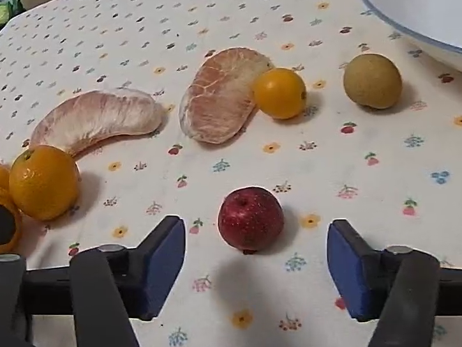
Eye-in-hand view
the red fruit at x=249, y=215 camera distance	17.0 centimetres.
width across the red fruit at x=249, y=215	2.4 centimetres.
